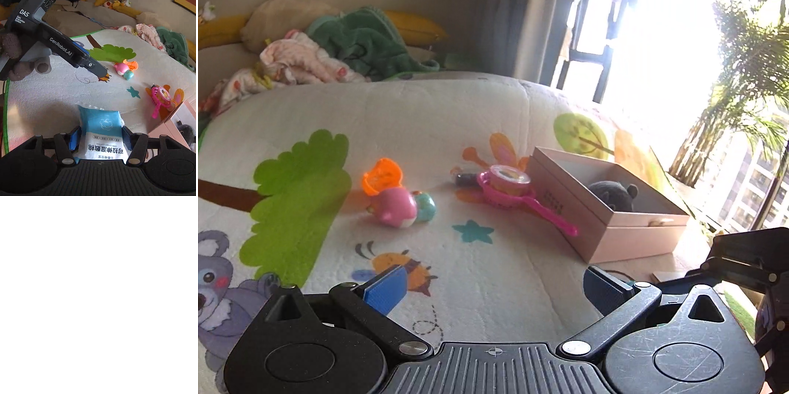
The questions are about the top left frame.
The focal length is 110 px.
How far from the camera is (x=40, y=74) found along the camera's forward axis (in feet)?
0.783

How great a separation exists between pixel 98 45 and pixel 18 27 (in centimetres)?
42.1

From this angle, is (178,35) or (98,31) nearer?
(98,31)

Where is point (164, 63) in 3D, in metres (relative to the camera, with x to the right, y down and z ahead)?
(0.286, -0.150, 0.411)

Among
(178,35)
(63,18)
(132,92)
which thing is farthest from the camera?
(63,18)

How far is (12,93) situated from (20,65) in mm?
92

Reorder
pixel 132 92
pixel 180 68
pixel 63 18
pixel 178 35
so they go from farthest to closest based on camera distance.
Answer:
pixel 63 18 > pixel 178 35 > pixel 180 68 > pixel 132 92

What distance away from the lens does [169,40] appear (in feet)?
2.394

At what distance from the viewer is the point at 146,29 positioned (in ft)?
2.379

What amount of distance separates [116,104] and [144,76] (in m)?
0.235

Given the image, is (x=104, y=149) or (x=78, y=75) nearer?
(x=104, y=149)

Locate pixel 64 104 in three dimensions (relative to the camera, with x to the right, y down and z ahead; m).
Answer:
(-0.065, 0.013, 0.209)

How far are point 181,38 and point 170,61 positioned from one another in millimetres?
630

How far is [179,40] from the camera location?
2.307ft

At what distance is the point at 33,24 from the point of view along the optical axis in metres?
0.093

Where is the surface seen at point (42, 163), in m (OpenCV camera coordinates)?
(-0.032, 0.036, 0.050)

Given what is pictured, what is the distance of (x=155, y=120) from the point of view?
27.1cm

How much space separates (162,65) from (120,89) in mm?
268

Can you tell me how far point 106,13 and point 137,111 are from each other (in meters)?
1.571

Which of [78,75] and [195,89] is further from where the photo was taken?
[195,89]

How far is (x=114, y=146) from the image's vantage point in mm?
111

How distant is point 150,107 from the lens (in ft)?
0.995

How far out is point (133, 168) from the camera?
0.049 metres
